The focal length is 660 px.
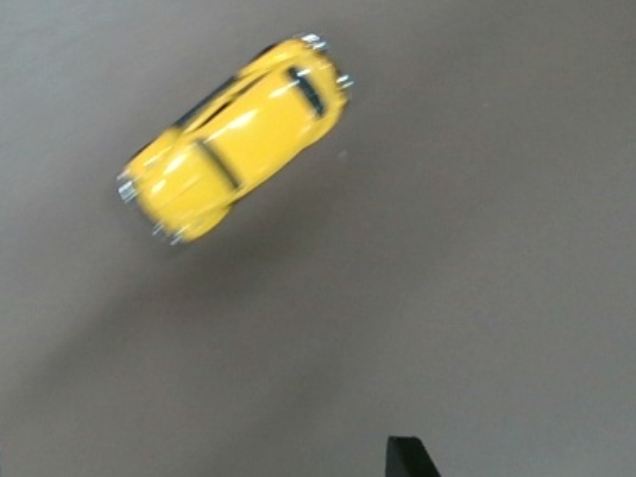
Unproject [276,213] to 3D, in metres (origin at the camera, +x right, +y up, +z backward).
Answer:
(-0.021, 0.012, -0.328)

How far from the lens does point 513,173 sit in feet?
1.18

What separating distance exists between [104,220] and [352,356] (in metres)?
0.15

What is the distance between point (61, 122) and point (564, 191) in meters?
0.26

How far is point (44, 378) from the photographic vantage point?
1.016ft

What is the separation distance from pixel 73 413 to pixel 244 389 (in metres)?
0.09

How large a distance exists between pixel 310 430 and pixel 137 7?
0.23 meters

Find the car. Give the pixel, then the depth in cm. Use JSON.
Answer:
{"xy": [232, 136], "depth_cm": 28.2}

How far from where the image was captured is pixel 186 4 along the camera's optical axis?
29.4 centimetres

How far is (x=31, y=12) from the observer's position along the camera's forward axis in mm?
275

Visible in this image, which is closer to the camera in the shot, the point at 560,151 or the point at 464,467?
the point at 560,151

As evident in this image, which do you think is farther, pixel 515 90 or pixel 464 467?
pixel 464 467

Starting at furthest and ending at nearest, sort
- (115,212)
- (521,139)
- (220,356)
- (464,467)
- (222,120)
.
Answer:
1. (464,467)
2. (521,139)
3. (220,356)
4. (115,212)
5. (222,120)

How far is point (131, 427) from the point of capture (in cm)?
32.8

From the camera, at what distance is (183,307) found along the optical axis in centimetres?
32.3

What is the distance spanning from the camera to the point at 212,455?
0.34 meters

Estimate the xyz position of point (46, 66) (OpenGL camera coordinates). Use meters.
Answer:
(-0.123, 0.078, -0.281)

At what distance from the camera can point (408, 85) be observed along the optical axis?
333 millimetres
